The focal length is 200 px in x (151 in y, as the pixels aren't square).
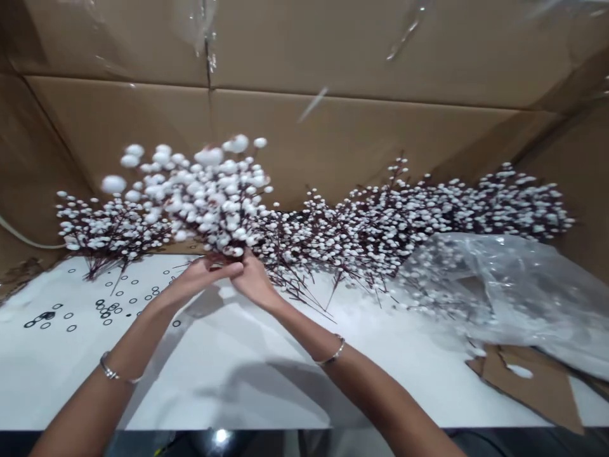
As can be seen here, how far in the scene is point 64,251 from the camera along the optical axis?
36.9 cm

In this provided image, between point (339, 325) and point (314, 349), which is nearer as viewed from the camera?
point (314, 349)

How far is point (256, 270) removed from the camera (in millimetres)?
291

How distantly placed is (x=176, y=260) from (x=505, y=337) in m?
0.620

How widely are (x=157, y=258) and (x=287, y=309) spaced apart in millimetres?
389

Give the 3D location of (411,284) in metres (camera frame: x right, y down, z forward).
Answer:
(0.231, 0.171, 0.523)

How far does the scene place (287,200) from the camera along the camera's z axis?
63.2 cm

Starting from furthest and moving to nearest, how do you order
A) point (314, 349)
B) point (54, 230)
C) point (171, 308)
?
point (54, 230) > point (314, 349) > point (171, 308)

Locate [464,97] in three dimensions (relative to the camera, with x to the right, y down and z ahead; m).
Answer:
(0.327, -0.372, 0.535)

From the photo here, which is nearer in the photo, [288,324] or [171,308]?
[171,308]

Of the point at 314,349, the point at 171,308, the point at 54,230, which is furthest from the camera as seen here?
the point at 54,230

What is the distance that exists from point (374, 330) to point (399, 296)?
5.39 inches

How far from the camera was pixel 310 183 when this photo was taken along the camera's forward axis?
0.646 m

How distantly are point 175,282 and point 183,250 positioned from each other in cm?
28.0

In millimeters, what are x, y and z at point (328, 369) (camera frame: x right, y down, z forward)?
(28, 237, 261)

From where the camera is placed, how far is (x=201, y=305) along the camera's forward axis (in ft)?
1.184

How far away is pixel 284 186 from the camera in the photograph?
2.078 ft

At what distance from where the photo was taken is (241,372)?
28.5 centimetres

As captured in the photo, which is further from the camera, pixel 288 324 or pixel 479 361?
pixel 479 361

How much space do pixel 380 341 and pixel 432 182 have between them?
0.565 meters

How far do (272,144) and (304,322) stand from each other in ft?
1.915

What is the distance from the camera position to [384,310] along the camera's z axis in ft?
1.543

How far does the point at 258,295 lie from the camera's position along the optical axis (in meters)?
0.267
